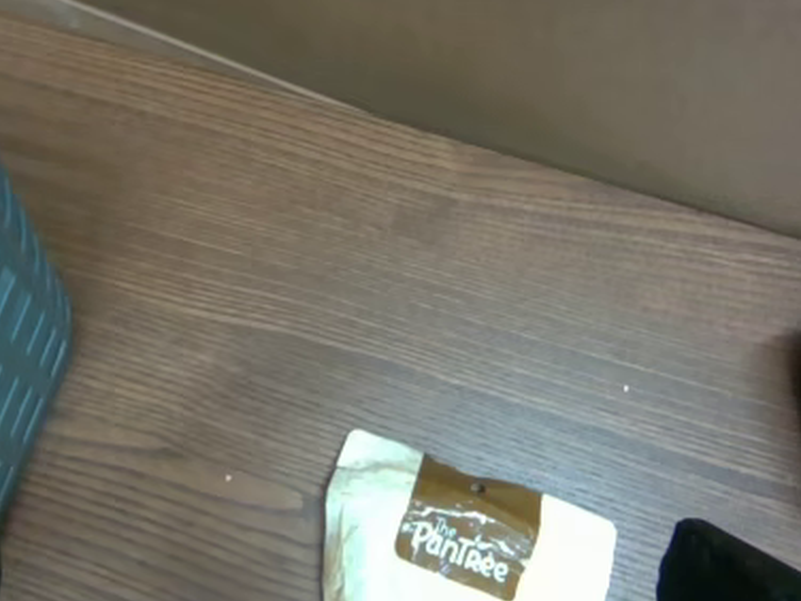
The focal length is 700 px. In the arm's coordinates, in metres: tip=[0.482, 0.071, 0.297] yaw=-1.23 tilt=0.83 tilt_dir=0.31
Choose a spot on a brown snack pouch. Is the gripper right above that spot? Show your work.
Brown snack pouch: pixel (469, 561)
Spot straight below the gripper: (300, 573)
Offset right in the picture ~ 0.087 m
Offset up in the picture ~ 0.005 m
Picture right, in the arm's axes = (cos(yaw), sin(yaw)) = (cos(-1.23), sin(-1.23)) = (0.334, -0.942)
Picture up, in the arm's axes = (-sin(yaw), cos(yaw)) = (0.942, 0.334)
Move = offset right * picture right + offset up * picture up = 0.087 * (0.334, -0.942) + 0.005 * (0.942, 0.334) = (0.034, -0.080) m
Goal = tip + move = (0.482, 0.071) + (0.034, -0.080) = (0.516, -0.009) m
Length of the move = sqrt(0.034**2 + (-0.080)**2) = 0.087 m
Lined up (within 0.02 m)? 0.087 >= 0.02, so no
